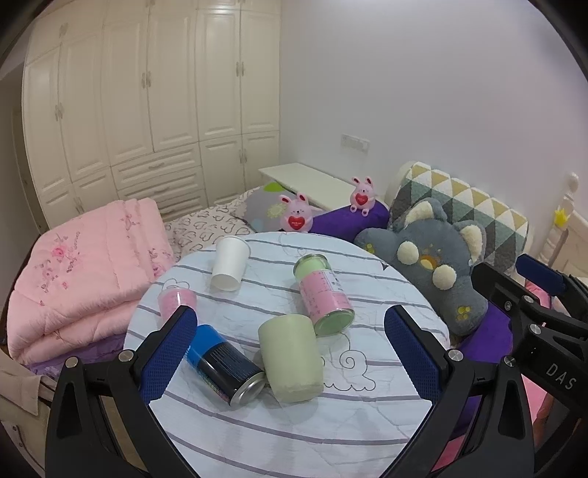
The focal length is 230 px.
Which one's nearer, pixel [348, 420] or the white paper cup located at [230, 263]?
I'd say pixel [348, 420].
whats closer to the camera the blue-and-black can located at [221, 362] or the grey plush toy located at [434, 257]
The blue-and-black can is closer to the camera.
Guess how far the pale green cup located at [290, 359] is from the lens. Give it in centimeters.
23.9 cm, roughly.
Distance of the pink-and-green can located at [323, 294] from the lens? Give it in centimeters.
The depth is 32.5 cm.
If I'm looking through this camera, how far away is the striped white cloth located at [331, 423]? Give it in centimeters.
It's 21.4 cm away.
